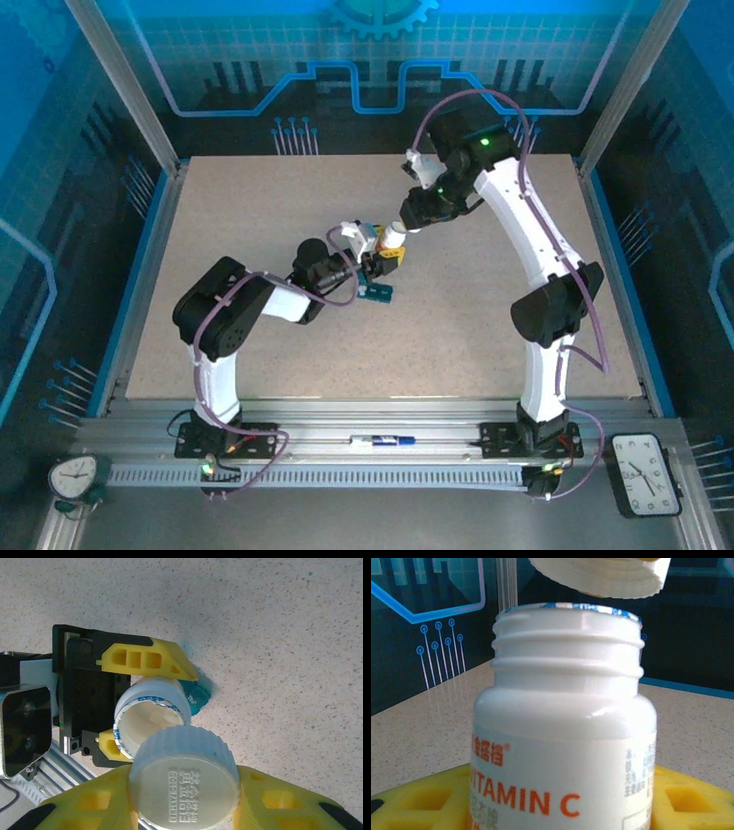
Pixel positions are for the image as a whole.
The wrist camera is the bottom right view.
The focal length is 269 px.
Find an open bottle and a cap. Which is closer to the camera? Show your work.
Open bottle: pixel (565, 752), depth ≈ 4.7 cm
Cap: pixel (596, 559), depth ≈ 7.3 cm
Compare the depths: 4.7 < 7.3
Answer: open bottle
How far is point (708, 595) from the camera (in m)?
0.536
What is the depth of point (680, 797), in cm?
7.0
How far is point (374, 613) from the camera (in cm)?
44.2
